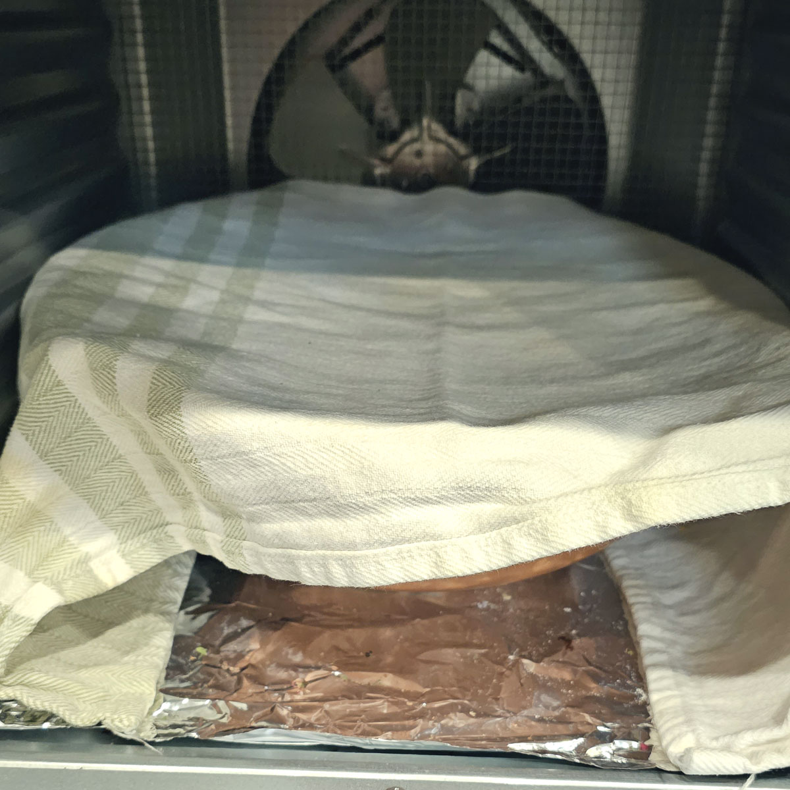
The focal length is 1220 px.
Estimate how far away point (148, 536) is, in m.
0.479
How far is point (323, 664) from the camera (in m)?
0.505
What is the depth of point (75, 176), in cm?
60.4
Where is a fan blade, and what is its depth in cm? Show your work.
Location: (317, 128)
Edges: (305, 64), (328, 177)
Span in pixels = √((328 - 305)² + (177 - 64)²) = 115 px
Actual span ≈ 6.5 cm
Depth = focal length · actual span / span in pixels = 1220 · 6.5 / 115 = 69.0 cm
